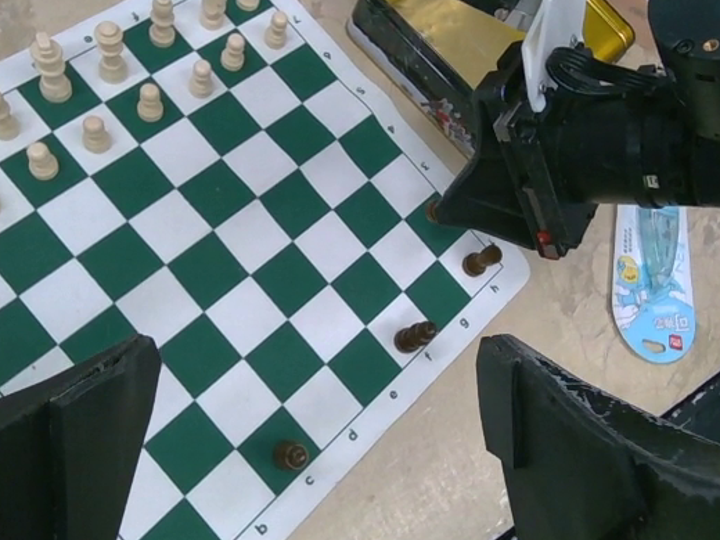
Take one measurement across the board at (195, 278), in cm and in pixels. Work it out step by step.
Actual size ≈ 33.4 cm
Opposite edges: (7, 59), (354, 464)
Apparent size = √((354 - 7)² + (464 - 59)²) = 533 px
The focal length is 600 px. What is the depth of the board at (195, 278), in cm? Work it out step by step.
Depth = focal length · actual size / apparent size = 600 · 33.4 / 533 = 37.6 cm
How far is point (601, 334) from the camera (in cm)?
44.9
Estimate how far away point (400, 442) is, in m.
0.38
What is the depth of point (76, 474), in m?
0.10
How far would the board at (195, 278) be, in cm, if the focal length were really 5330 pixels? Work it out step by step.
Depth = focal length · actual size / apparent size = 5330 · 33.4 / 533 = 334.0 cm
